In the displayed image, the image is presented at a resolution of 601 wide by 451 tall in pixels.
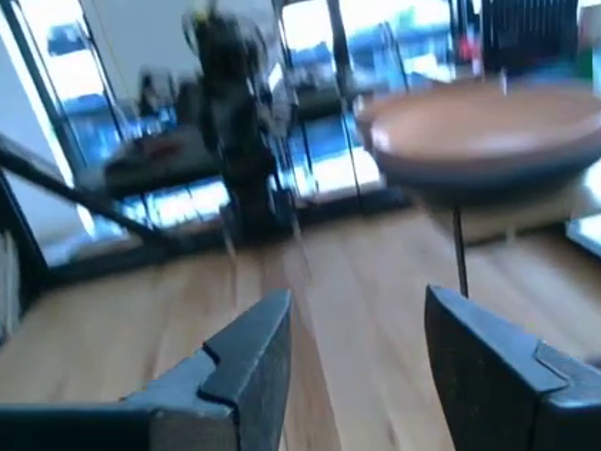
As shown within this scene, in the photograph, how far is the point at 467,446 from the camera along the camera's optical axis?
0.264 feet

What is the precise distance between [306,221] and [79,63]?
3.103 meters

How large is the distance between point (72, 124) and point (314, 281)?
3348 mm

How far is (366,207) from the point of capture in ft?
2.515

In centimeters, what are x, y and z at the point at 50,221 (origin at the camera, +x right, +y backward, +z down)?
(-42.6, -79.9, -0.6)

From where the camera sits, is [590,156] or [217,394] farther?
[590,156]

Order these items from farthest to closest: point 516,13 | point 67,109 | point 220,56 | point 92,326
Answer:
point 67,109
point 516,13
point 92,326
point 220,56

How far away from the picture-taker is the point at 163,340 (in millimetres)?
549

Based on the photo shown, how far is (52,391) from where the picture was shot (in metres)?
0.503

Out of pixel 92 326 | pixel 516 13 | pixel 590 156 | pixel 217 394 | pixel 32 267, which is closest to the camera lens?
pixel 217 394

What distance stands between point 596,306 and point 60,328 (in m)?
0.642

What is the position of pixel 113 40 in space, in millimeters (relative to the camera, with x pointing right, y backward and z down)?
(-1262, -3151, -1250)

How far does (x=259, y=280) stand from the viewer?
634 millimetres

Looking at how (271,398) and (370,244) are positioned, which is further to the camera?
(370,244)

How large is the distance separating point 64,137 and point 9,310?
3154 millimetres

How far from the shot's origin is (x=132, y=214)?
72.7 cm

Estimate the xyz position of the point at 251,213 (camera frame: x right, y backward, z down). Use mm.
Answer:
(-76, -735, -19)

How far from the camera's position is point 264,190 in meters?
0.732

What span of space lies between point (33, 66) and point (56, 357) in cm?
333.9

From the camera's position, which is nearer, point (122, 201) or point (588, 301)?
point (588, 301)

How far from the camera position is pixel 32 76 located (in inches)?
127.97

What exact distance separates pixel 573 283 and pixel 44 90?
11.976ft

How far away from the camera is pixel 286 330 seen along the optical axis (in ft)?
0.296
